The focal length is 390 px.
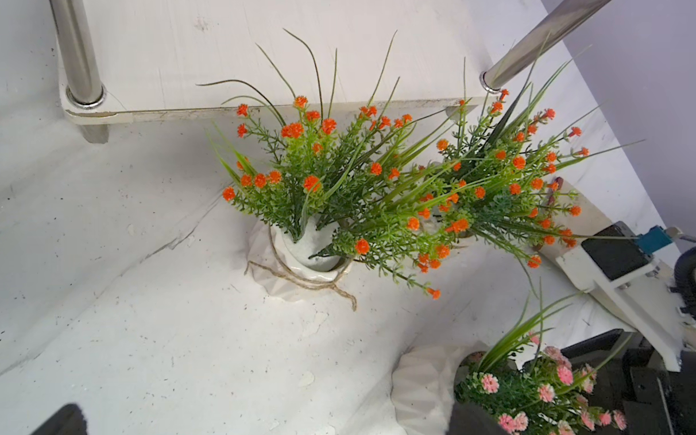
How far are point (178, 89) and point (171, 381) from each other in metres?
0.240

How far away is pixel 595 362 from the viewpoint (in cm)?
33.8

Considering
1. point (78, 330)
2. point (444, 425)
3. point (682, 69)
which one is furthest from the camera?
point (682, 69)

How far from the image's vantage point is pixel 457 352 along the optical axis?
359 millimetres

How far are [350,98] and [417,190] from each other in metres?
0.167

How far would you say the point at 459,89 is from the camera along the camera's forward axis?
0.493 meters

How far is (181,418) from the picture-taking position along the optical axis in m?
0.303

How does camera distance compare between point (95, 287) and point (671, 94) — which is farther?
point (671, 94)

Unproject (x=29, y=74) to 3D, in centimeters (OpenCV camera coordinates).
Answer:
(-31.4, -13.2, 32.6)

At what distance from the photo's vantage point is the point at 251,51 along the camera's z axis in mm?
375

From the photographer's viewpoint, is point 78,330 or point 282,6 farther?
point 282,6

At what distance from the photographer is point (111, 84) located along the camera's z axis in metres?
0.298

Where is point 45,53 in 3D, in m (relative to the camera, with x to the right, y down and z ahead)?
(-0.308, -0.158, 0.340)

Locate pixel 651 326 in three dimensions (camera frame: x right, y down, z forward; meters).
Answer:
(0.217, 0.074, 0.334)

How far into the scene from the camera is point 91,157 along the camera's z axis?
33.1 centimetres

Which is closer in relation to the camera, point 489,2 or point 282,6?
point 282,6

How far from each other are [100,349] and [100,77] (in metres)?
0.216

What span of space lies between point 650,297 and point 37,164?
0.510 m

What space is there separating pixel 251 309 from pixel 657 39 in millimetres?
759

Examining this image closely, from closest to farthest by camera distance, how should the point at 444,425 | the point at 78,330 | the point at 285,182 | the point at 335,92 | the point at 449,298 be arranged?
the point at 285,182, the point at 78,330, the point at 444,425, the point at 335,92, the point at 449,298

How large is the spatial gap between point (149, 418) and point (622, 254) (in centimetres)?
38.4

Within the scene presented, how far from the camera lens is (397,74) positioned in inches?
17.89

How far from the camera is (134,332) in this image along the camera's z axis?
306 mm
